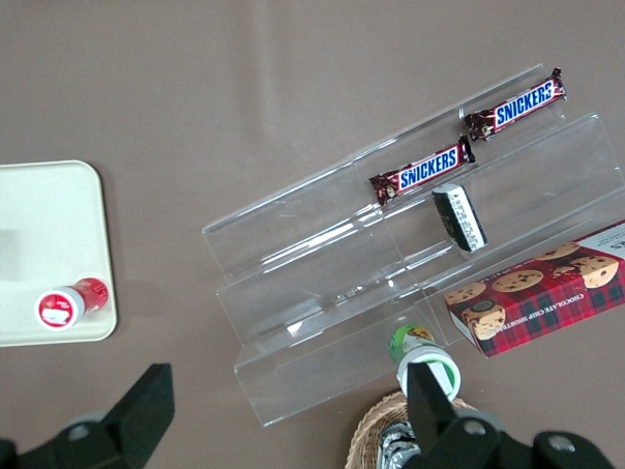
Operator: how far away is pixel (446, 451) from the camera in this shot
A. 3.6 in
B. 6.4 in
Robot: A
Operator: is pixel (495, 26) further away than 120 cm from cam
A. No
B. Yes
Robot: A
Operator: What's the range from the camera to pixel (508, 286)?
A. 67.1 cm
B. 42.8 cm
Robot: B
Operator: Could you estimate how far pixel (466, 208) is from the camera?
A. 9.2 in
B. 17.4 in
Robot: B
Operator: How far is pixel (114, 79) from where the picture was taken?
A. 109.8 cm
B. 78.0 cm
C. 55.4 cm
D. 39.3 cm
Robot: C
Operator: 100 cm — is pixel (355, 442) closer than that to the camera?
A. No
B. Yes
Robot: B
